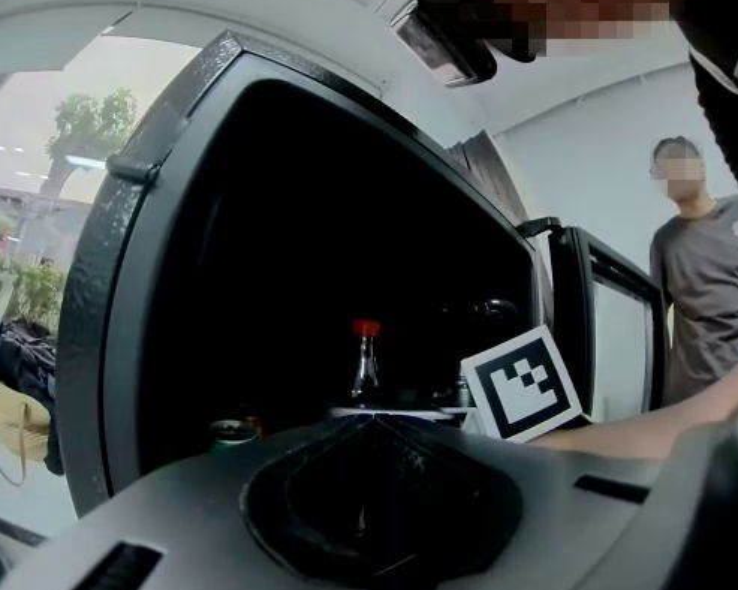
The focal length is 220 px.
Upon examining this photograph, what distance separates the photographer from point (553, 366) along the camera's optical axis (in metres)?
0.146

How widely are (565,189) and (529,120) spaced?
783 millimetres

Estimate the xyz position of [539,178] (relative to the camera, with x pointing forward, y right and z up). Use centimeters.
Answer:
(130.4, 121.4, 85.2)

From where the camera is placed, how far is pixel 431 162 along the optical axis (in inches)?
5.52

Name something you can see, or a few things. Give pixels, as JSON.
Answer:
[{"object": "person", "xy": [708, 283]}, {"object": "dark fridge", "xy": [139, 244]}]

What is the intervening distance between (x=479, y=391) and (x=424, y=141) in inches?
7.45

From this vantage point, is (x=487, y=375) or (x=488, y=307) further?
(x=488, y=307)

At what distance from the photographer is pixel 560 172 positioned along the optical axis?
3.853 ft

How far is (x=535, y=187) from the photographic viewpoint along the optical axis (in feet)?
4.358

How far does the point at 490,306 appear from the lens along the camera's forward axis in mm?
239

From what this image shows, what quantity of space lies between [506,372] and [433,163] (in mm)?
165

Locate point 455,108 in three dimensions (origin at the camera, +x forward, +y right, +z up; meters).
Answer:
(1.401, 0.652, 1.436)

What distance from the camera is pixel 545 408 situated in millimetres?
136

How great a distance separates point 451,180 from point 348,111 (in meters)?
0.086

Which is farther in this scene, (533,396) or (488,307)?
(488,307)

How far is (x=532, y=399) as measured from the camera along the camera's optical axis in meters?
0.143

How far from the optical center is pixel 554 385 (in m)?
0.140
